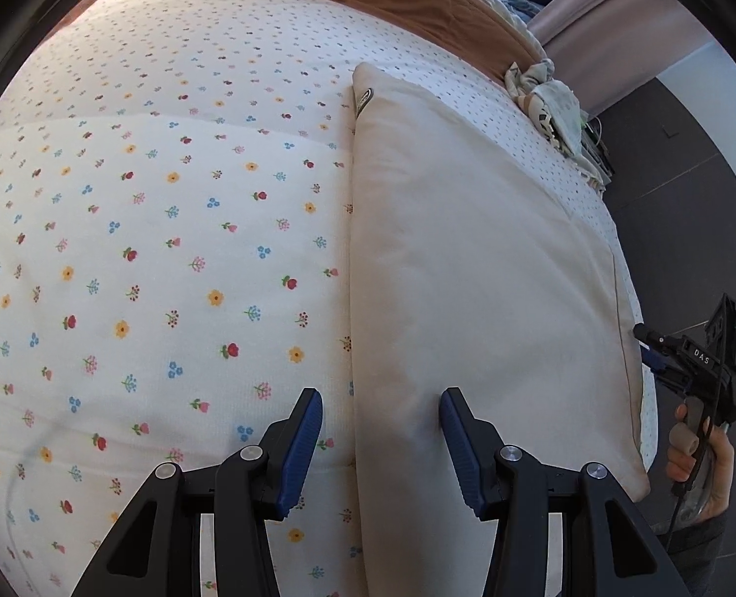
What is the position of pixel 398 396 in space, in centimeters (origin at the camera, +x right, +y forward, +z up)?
(1.2, 11.7, -4.0)

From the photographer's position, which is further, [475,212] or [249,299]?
[475,212]

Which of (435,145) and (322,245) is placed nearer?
(322,245)

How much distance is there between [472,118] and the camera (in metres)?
0.326

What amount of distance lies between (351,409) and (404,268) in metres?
0.072

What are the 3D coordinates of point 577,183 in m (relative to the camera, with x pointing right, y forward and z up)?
(0.433, 0.486, 0.250)

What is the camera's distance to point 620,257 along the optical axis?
515mm

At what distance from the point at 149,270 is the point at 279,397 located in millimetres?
88

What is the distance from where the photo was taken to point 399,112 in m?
0.196

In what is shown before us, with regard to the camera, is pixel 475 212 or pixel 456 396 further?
pixel 475 212

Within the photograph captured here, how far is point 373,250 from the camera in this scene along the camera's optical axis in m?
0.149

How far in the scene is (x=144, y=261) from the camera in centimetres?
11.6

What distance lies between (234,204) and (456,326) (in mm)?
134

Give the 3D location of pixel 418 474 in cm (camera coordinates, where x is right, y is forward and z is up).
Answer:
(2.0, 10.5, -7.0)

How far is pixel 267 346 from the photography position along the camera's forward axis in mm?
132

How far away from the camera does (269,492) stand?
0.065m

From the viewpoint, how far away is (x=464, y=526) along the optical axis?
0.101 meters

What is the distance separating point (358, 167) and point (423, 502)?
187 mm

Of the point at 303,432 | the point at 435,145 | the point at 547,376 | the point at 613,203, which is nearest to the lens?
the point at 303,432

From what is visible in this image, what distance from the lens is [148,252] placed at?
0.389 ft

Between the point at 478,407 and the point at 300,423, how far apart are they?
0.088 m

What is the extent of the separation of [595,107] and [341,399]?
2.101 meters

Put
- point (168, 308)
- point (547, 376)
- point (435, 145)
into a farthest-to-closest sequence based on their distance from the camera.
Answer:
point (435, 145), point (547, 376), point (168, 308)
